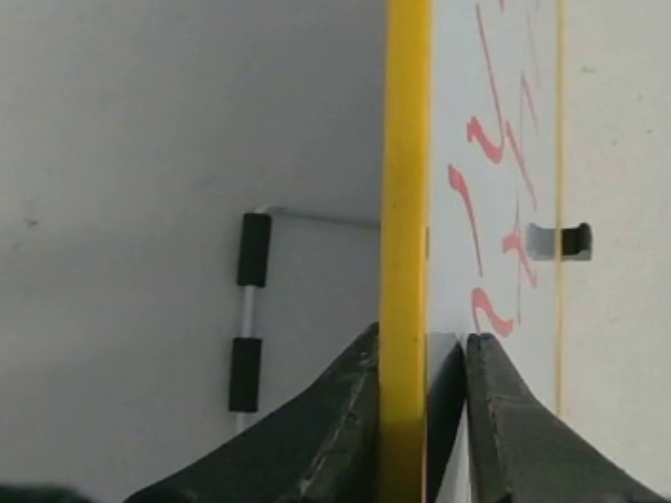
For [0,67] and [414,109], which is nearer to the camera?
[414,109]

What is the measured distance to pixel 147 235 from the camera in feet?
0.960

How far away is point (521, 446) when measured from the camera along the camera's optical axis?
8.7 cm

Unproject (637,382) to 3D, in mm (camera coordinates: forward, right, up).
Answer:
(442, 169, -73)

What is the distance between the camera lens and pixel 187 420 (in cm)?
29.6

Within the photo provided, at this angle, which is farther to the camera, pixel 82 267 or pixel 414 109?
pixel 82 267

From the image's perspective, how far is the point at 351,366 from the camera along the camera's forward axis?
12.0 cm

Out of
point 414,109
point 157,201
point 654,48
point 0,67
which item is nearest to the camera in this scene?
point 414,109

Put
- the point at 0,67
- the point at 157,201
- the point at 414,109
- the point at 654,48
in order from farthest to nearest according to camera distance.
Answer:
the point at 654,48 > the point at 157,201 > the point at 0,67 > the point at 414,109

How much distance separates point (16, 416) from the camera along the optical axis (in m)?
0.267

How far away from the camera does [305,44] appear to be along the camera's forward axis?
332 mm

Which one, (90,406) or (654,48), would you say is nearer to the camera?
(90,406)

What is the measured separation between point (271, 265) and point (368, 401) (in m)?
0.210

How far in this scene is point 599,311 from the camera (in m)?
0.426

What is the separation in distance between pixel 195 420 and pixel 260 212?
0.257 ft

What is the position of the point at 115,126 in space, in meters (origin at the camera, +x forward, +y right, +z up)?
(0.288, -0.072, 0.041)

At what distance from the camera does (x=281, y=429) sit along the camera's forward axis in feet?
0.321

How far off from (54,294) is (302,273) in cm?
9.1

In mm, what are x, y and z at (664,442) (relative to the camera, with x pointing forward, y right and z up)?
(453, 189, -111)

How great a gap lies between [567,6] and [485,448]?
378 millimetres

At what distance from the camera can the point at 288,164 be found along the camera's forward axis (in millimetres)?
324

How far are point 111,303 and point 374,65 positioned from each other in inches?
5.76

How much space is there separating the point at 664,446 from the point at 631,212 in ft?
0.449
